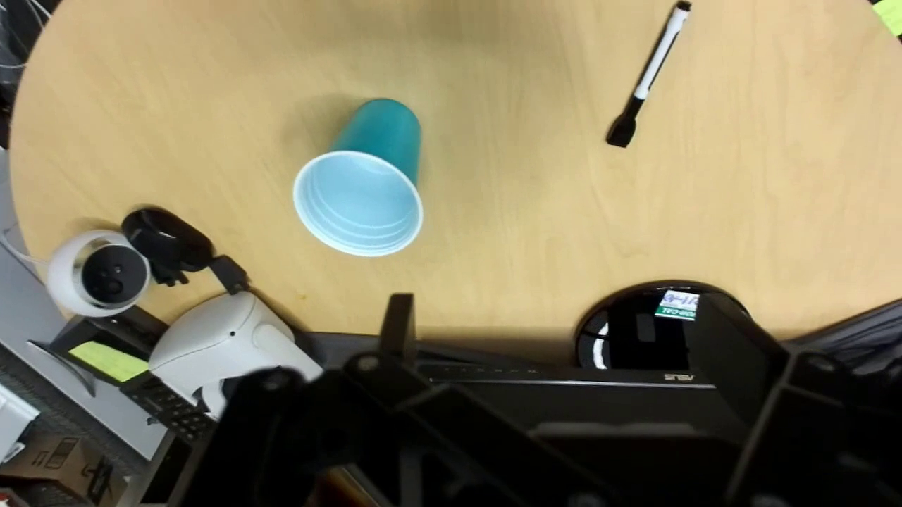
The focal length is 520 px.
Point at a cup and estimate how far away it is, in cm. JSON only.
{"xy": [384, 137], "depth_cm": 38.6}
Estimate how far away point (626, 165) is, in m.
0.47
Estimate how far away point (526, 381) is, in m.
0.56
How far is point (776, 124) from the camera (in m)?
0.43
